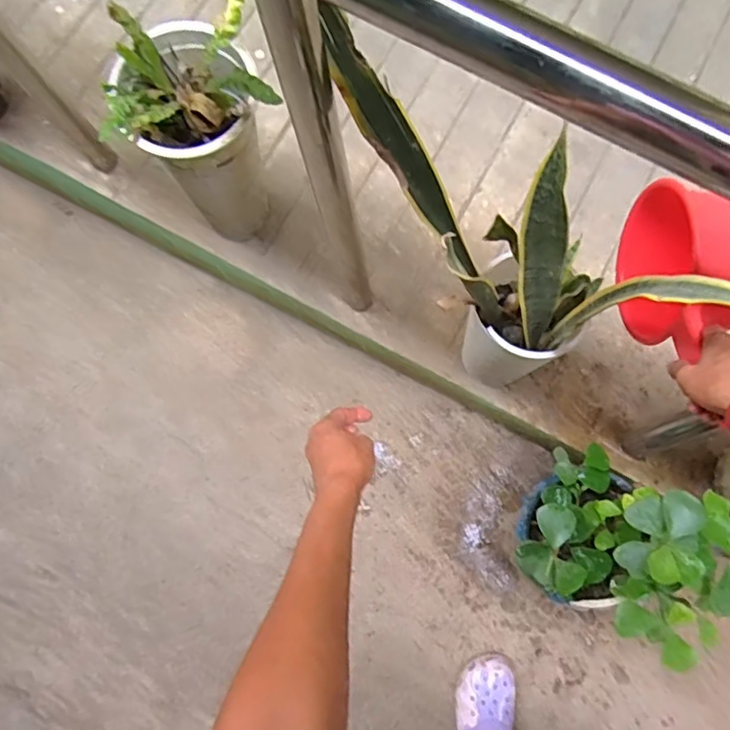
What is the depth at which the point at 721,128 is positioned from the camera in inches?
14.85

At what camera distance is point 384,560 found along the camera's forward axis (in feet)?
3.79

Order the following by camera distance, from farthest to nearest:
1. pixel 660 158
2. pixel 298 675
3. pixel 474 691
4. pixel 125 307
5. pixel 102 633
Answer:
pixel 125 307 → pixel 102 633 → pixel 474 691 → pixel 660 158 → pixel 298 675

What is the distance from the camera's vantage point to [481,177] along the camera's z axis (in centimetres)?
119.7

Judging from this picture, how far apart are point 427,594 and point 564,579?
37.4 cm

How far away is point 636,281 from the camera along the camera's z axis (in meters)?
0.56

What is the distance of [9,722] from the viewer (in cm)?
116.1

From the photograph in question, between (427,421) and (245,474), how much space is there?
0.41m

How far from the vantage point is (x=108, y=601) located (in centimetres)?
120.4

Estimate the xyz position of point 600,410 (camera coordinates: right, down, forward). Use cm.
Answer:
(45.2, 8.8, 109.0)

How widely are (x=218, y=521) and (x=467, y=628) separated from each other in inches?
21.84

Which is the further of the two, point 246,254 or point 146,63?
point 246,254

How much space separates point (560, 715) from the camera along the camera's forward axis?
1.07m

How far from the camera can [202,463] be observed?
48.96 inches

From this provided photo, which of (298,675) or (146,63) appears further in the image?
(146,63)

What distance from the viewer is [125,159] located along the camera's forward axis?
1212 millimetres

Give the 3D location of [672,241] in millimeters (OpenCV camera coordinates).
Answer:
(357, -142, 662)

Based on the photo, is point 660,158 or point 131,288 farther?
point 131,288

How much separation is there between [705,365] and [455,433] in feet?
2.54

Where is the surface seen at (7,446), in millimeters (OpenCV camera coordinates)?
(-789, 183, 1313)

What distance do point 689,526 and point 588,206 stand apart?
72.8 cm

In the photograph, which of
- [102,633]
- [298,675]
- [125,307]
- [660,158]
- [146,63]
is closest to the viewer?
[298,675]

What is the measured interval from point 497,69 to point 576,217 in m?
0.86
